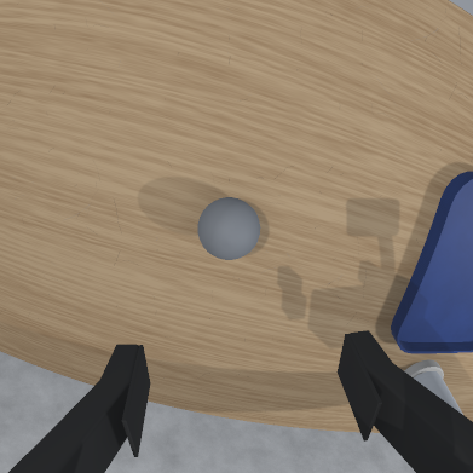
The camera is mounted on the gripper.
> Gripper tips nearest to the ball or the spot at pixel (47, 127)?
Closest is the ball.
> Tell me the along-axis distance from the gripper's tips to the spot at pixel (376, 155).
The spot at pixel (376, 155) is 279 mm ahead.
> lateral offset of the spot at pixel (75, 321) from the gripper fingers?
That's 207 mm to the left.
> Where do I need to move, side to side and up and down, to be pointing at the spot at pixel (376, 155)?
178 mm to the right and 31 mm up in the gripper's frame.
